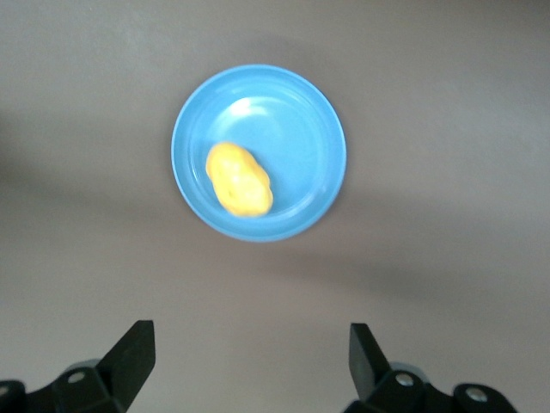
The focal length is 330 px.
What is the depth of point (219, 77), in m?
0.360
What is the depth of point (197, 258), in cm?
43.5
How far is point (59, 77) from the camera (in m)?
0.379
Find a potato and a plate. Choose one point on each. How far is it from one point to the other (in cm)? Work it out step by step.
Potato: pixel (239, 180), depth ≈ 35.6 cm
Plate: pixel (318, 146), depth ≈ 38.9 cm
Gap across the image ≈ 9.8 cm
Depth gap = 38.9 - 35.6 = 3.3 cm
Distance = √(gap across the image² + depth gap²) = √(9.8² + 3.3²) = 10.3 cm
